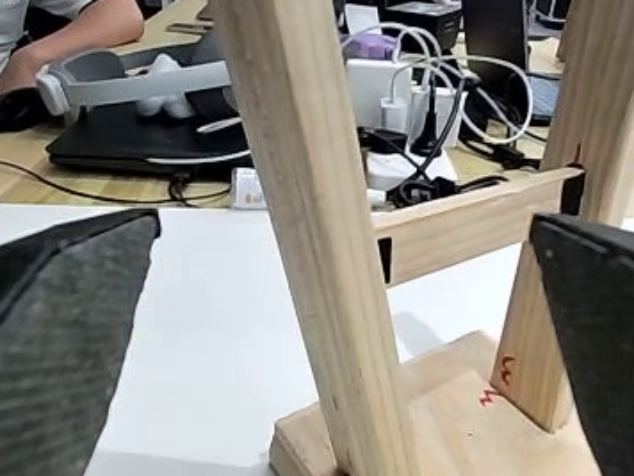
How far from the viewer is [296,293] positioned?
0.169m

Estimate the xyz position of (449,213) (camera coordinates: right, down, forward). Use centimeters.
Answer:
(4.8, -0.9, 19.0)

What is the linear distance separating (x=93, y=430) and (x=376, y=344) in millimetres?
98

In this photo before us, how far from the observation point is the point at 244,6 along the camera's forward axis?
0.114 m

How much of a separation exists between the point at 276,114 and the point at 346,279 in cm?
5.0

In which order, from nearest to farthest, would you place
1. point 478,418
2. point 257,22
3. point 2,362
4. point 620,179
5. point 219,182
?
point 2,362 → point 257,22 → point 620,179 → point 478,418 → point 219,182

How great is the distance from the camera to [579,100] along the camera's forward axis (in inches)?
7.70

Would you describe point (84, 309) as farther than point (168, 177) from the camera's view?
No

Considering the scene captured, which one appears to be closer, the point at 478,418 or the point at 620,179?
the point at 620,179

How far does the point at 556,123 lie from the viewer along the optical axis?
206 mm

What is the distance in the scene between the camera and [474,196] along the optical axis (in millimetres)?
196

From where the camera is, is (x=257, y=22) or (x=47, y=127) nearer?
(x=257, y=22)

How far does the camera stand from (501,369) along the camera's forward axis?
267mm

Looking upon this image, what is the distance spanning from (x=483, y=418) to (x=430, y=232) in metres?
0.119

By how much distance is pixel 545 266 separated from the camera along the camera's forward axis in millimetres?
91

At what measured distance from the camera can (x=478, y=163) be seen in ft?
2.202

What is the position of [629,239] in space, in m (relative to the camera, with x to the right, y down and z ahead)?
(0.043, 0.000, 0.072)

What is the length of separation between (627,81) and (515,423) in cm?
16.3

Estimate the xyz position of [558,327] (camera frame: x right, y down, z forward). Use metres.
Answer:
(0.040, 0.015, 0.088)

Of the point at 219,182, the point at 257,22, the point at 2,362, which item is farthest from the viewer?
the point at 219,182

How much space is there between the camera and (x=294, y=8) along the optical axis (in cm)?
11.4

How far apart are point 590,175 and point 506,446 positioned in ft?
0.423

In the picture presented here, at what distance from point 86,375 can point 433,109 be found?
0.567 m
